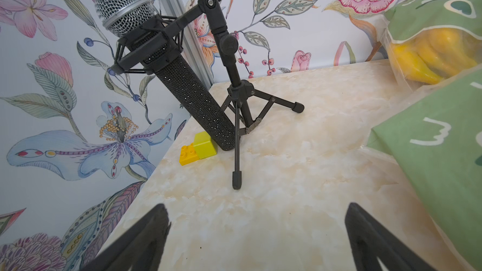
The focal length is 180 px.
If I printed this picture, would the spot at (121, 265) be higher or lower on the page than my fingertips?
Lower.
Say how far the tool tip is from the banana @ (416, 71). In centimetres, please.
About 32.1 centimetres.
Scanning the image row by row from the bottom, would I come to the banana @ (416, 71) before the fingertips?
No.
